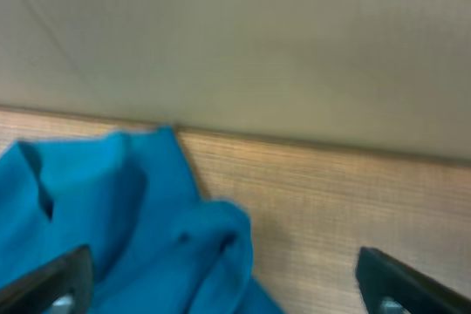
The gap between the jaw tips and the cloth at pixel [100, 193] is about 15.0 cm.
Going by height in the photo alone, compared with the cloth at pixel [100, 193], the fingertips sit lower.
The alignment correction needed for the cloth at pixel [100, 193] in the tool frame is 9.8 cm to the left and 4.1 cm down.
